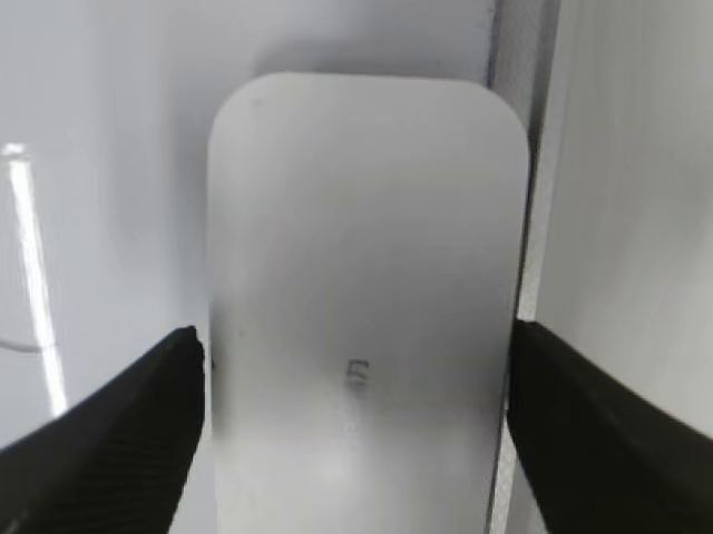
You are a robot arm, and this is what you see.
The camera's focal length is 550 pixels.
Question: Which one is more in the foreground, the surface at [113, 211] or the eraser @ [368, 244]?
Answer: the eraser @ [368, 244]

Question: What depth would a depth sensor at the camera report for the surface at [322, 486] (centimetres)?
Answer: 11.9cm

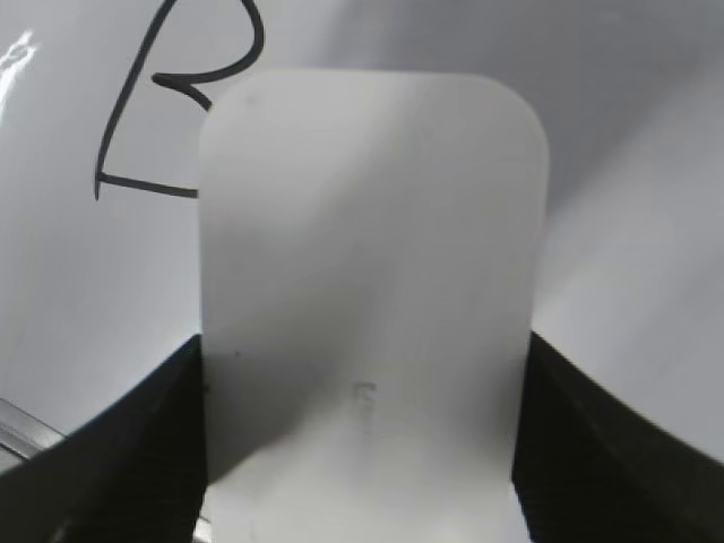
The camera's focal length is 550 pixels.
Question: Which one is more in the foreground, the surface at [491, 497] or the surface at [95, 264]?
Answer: the surface at [491, 497]

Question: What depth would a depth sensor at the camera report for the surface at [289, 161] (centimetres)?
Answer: 9.8cm

